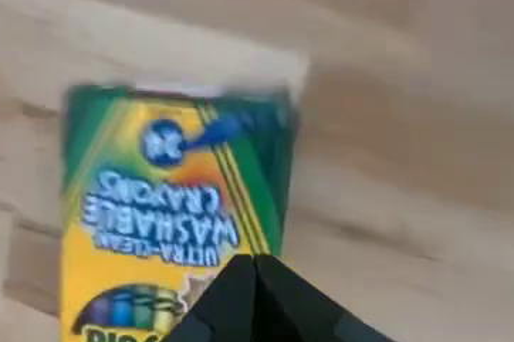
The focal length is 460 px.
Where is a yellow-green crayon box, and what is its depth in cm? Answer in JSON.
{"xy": [178, 158], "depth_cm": 14.9}
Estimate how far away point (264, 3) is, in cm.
14.7
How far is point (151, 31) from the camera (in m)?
0.158
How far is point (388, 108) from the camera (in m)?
0.144
